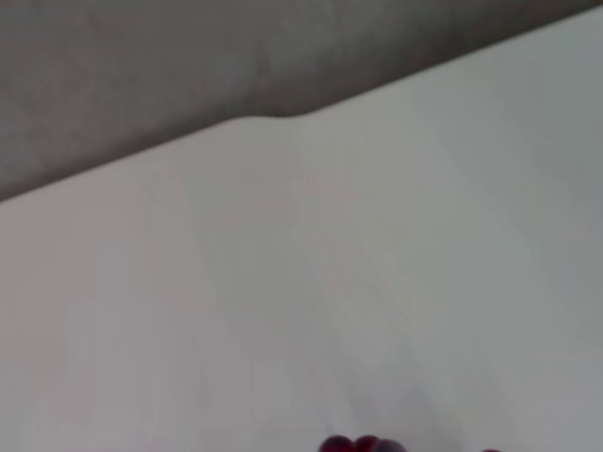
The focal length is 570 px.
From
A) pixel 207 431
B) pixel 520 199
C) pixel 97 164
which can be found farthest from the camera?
pixel 97 164

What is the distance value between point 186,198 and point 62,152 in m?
0.12

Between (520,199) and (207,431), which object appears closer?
(207,431)

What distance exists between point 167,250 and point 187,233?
0.061 feet

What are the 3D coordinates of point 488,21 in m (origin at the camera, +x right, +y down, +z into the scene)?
(0.170, -0.183, 0.510)

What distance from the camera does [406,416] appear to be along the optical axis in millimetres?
309

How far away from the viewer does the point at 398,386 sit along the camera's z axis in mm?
319

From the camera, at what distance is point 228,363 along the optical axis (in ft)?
1.11

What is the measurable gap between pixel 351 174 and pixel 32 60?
0.773ft

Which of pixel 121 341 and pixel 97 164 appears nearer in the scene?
pixel 121 341

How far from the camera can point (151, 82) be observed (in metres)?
0.44

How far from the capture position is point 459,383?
31.6 cm

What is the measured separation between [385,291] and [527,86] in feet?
0.69

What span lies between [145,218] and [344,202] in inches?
5.66

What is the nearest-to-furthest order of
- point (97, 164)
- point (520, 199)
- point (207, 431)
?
1. point (207, 431)
2. point (520, 199)
3. point (97, 164)

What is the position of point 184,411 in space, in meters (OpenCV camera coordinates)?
(-0.063, 0.103, 0.327)

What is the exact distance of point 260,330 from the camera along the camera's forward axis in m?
0.35

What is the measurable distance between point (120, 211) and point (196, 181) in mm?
60

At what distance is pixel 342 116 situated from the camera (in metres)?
0.46

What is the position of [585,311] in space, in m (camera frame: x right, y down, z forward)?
(0.166, 0.047, 0.332)

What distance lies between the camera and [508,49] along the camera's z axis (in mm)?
467

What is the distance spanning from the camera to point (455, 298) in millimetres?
346
